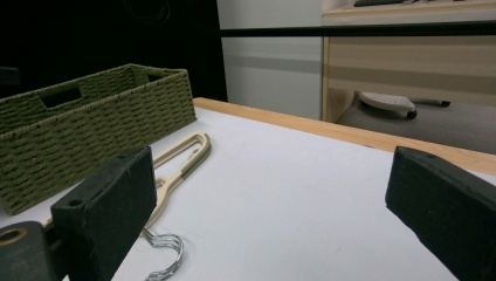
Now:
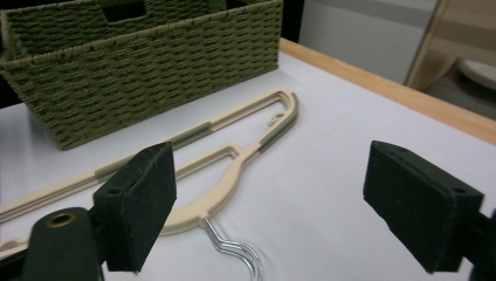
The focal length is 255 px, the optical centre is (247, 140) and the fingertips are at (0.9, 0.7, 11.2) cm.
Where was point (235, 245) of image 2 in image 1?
[167, 238]
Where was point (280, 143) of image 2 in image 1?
[198, 170]
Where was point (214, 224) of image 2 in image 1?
[149, 231]
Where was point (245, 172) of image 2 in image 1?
[172, 193]
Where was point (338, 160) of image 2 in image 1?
[240, 172]
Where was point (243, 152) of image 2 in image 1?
[169, 180]
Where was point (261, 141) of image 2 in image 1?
[182, 169]
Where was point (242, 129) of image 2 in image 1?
[169, 167]
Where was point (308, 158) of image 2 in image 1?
[218, 175]
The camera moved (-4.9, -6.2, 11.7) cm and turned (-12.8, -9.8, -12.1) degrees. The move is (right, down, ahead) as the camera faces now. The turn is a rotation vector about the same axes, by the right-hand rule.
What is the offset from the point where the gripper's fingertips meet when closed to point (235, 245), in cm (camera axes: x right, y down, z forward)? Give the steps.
Same point in image 1: (167, 238)
Lens distortion: small
Corrected for the turn = (167, 238) rotated by (12.8, 9.8, 12.1) degrees = (204, 162)
Shift in y = 162 − 245 = -83 px
Pixels from centre = 162 − 140 = 22 px
Depth = (focal length × move down − pixels from centre × move ahead) ÷ shift = (255 × (-6.2) − 22 × 11.7) ÷ (-83) = (-1581 − 257.4) ÷ (-83) = -1838.4 ÷ (-83) = 22.1 cm
Right of the camera = (x − centre x) × depth ÷ focal length = (235 − 247) × 22.1 ÷ 255 = -1.0 cm
Down from the camera = (y − centre y) × depth ÷ focal length = (245 − 140) × 22.1 ÷ 255 = 9.1 cm
Offset = (right, down, depth) − fingertips = (-1.0, 9.1, 22.1) − (0.9, 0.7, 11.2) = (-1.9, 8.4, 10.9) cm
Would the fingertips close on that exact spot? no
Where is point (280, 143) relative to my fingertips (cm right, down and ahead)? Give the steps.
Same point in image 1: (198, 170)
Lens distortion: small
Corrected for the turn = (198, 170) rotated by (12.8, 9.8, 12.1) degrees = (243, 107)
Shift in x = 243 − 280 = -37 px
Pixels from centre = 243 − 247 = -4 px
Depth = (focal length × move right − pixels from centre × move ahead) ÷ shift = (255 × (-4.9) − (-4) × 11.7) ÷ (-37) = (-1249.5 − (-46.8)) ÷ (-37) = -1202.7 ÷ (-37) = 32.5 cm
Right of the camera = (x − centre x) × depth ÷ focal length = (280 − 247) × 32.5 ÷ 255 = 4.2 cm
Down from the camera = (y − centre y) × depth ÷ focal length = (143 − 140) × 32.5 ÷ 255 = 0.4 cm
Offset = (right, down, depth) − fingertips = (4.2, 0.4, 32.5) − (0.9, 0.7, 11.2) = (3.3, -0.3, 21.3) cm
Would the fingertips close on that exact spot? no
